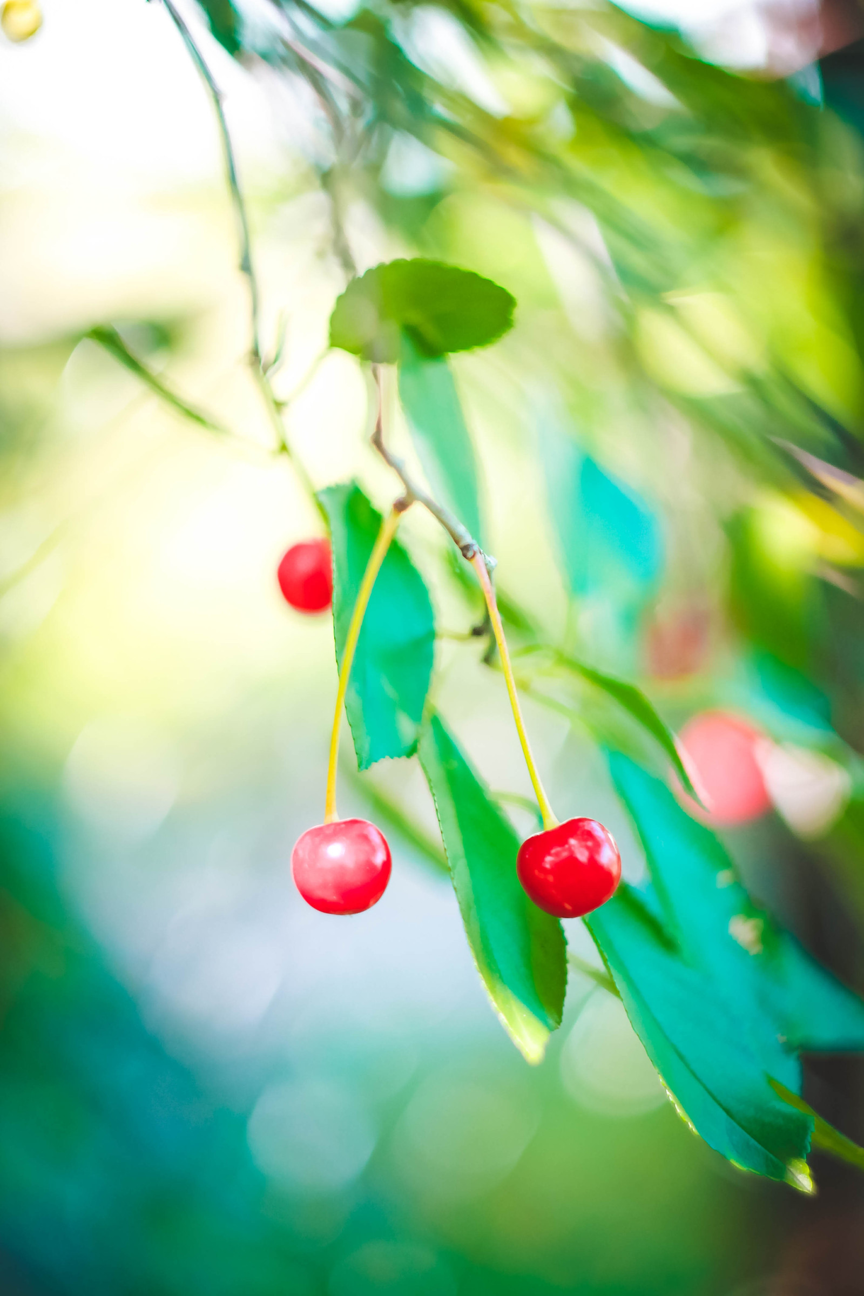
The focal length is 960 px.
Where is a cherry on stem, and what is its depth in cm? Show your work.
Position in the image: (336, 840)
Endpoints: (336, 910), (394, 506)
Apparent size = sqrt((394 - 336)^2 + (910 - 506)^2) = 408 px
Real size: about 6.5 cm
Distance = focal length * real size / apparent size = 960 * 6.5 / 408 = 15.3 cm
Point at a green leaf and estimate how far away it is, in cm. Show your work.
Position in the image: (495, 898)
Endpoints: (433, 714), (541, 1057)
Apparent size = sqrt((541 - 433)^2 + (1057 - 714)^2) = 360 px
Real size: about 5.7 cm
Distance = focal length * real size / apparent size = 960 * 5.7 / 360 = 15.2 cm
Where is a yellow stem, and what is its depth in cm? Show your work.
Position in the image: (352, 646)
Endpoints: (324, 819), (394, 506)
Apparent size = sqrt((394 - 324)^2 + (819 - 506)^2) = 321 px
Real size: about 5.1 cm
Distance = focal length * real size / apparent size = 960 * 5.1 / 321 = 15.3 cm
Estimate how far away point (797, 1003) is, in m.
0.201
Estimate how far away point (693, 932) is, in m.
0.191
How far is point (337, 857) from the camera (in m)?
0.152
